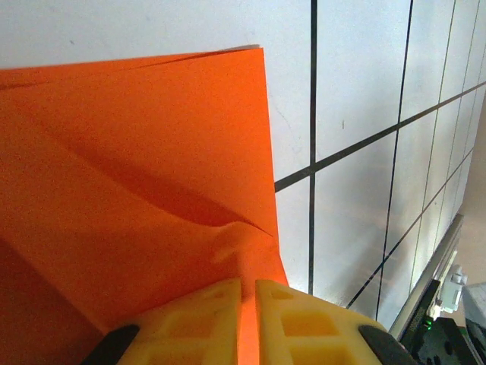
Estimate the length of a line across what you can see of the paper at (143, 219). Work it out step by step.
Physical size ≈ 5.7 cm
Endpoints: (143, 58), (143, 312)
Apparent size = 312 − 58 = 254 px
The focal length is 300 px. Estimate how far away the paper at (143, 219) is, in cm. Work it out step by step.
Depth = focal length × physical size ÷ apparent size = 300 × 5.7 ÷ 254 = 6.7 cm
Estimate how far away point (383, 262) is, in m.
0.222
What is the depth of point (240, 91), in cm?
8.1
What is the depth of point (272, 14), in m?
0.086
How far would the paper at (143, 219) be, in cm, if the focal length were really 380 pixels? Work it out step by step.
Depth = focal length × physical size ÷ apparent size = 380 × 5.7 ÷ 254 = 8.5 cm
